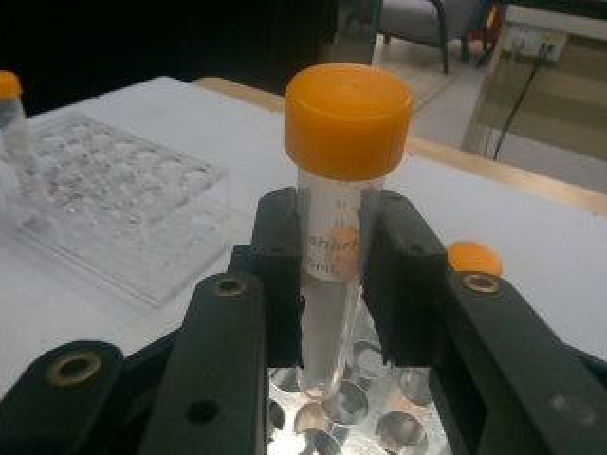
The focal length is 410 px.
### I'm trying to figure out if the spot at (x=412, y=84) or the spot at (x=181, y=200) is closer to the camera. Which?
spot at (x=181, y=200)

### Find the distance between the spot at (x=74, y=215) and the camera. Measure in centimeters. Just the number.
28.1

### Need depth of the spot at (x=425, y=236) from the camera. Measure in centimeters. Just the number.
8.3

### How far is the spot at (x=530, y=74) from me, looking through this camera (centimeters)? Just the number.
138.1

